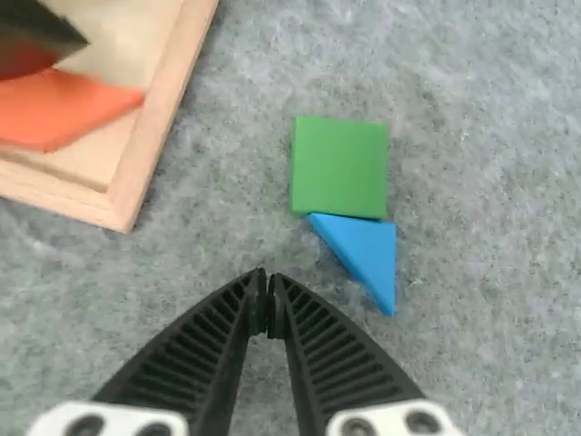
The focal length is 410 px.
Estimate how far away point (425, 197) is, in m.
0.173
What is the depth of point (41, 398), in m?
0.124
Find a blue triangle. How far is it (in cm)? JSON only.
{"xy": [363, 254], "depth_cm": 14.9}
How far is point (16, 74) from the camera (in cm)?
11.9
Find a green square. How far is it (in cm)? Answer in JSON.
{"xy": [339, 167], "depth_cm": 15.1}
